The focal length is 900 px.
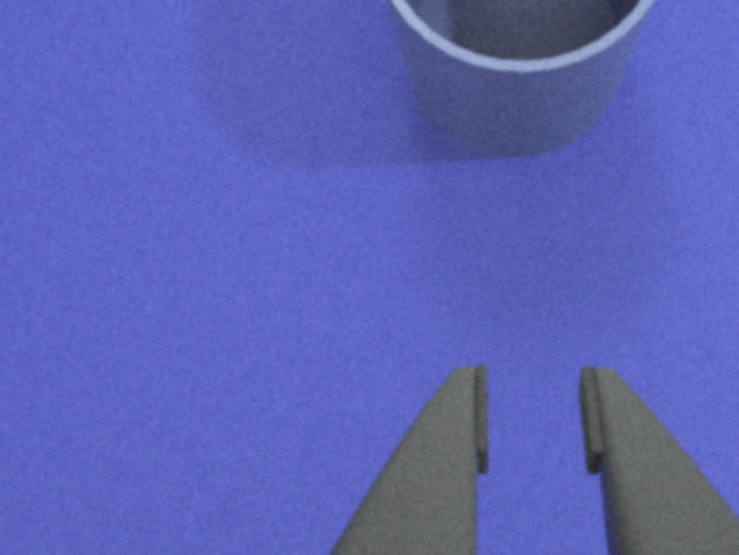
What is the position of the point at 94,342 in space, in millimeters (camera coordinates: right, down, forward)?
(-104, 25, 354)

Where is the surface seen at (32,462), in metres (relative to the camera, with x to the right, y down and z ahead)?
(-0.125, 0.069, 0.351)

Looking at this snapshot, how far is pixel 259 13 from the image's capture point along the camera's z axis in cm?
36.2

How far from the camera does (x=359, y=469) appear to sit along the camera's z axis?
1.097ft

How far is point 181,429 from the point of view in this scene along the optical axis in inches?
13.58

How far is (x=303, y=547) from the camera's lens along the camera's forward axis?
33.4cm

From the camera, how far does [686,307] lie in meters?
0.325

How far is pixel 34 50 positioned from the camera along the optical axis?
0.372 meters

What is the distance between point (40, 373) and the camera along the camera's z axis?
13.97 inches

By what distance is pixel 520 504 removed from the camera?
0.325 metres

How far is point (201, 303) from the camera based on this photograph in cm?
35.0
